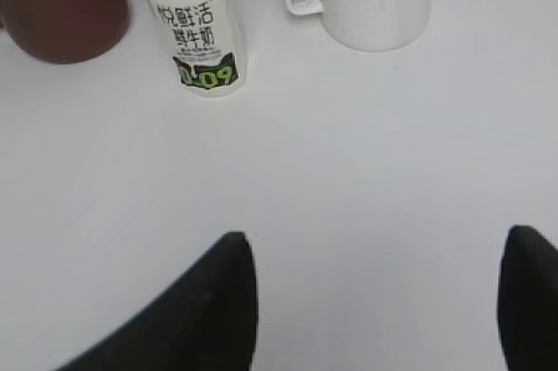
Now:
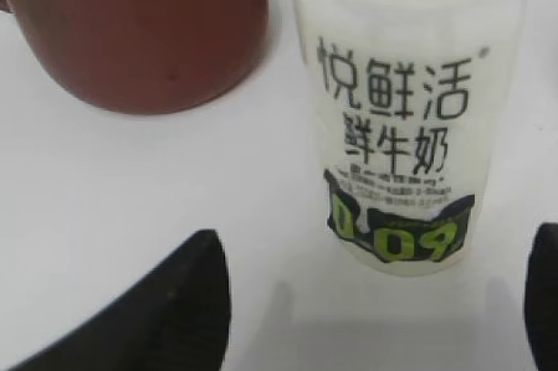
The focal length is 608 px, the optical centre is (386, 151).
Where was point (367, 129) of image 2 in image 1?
[182, 33]
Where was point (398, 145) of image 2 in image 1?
[194, 36]
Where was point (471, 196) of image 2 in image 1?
[231, 53]
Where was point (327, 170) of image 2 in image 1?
[173, 56]
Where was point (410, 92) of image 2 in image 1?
[191, 16]
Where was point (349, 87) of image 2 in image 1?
[171, 19]
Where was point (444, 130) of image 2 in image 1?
[208, 28]
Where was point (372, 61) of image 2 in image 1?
[176, 8]
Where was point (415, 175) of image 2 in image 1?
[205, 47]
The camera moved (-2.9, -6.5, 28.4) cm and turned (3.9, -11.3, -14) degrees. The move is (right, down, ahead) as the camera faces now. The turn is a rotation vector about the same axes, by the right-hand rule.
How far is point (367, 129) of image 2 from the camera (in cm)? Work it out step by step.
In image 1: (182, 33)
Lens distortion: small
Corrected for the turn = (182, 33) rotated by (-3.9, 11.3, 14) degrees = (337, 50)
Disparity in y = 50 − 129 = -79 px
Pixels from centre = 50 − 151 = -101 px
Depth = (focal length × move down − pixels from centre × move ahead) / disparity = (608 × (-6.5) − (-101) × 28.4) / (-79) = (-3952 − (-2868.4)) / (-79) = -1083.6 / (-79) = 13.7 cm
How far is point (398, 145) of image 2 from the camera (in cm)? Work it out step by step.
In image 1: (194, 36)
Lens distortion: small
Corrected for the turn = (194, 36) rotated by (-3.9, 11.3, 14) degrees = (347, 55)
Disparity in y = 55 − 145 = -90 px
Pixels from centre = 55 − 151 = -96 px
Depth = (focal length × move down − pixels from centre × move ahead) / disparity = (608 × (-6.5) − (-96) × 28.4) / (-90) = (-3952 − (-2726.4)) / (-90) = -1225.6 / (-90) = 13.6 cm
